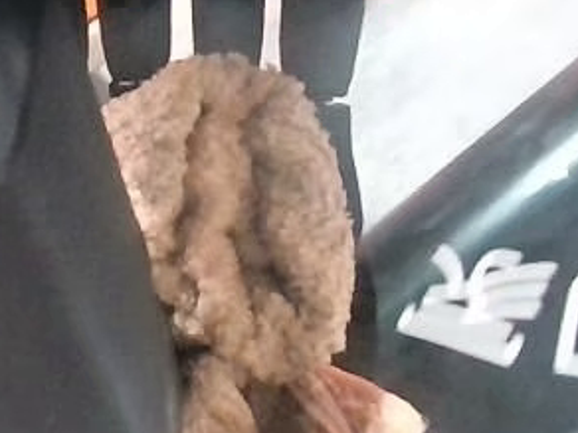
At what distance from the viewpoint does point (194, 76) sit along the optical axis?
0.084 meters

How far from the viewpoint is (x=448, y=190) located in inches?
5.99

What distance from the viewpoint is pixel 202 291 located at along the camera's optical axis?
0.081 m

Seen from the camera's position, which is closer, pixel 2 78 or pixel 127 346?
pixel 2 78

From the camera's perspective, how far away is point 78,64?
0.060 meters

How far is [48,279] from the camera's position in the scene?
6.0 cm

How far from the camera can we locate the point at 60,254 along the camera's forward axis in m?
0.059

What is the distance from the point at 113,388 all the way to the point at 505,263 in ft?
0.309

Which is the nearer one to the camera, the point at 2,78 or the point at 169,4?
the point at 2,78

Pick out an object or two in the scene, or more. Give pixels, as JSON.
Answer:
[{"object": "cloth", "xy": [232, 311]}]

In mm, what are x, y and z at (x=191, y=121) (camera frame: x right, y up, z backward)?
(-14, 14, -84)

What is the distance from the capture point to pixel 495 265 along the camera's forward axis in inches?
5.45

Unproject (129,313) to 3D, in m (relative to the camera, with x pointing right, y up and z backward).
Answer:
(-0.019, -0.012, -0.072)

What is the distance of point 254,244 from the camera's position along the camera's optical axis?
0.087 m

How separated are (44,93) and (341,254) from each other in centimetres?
4.9
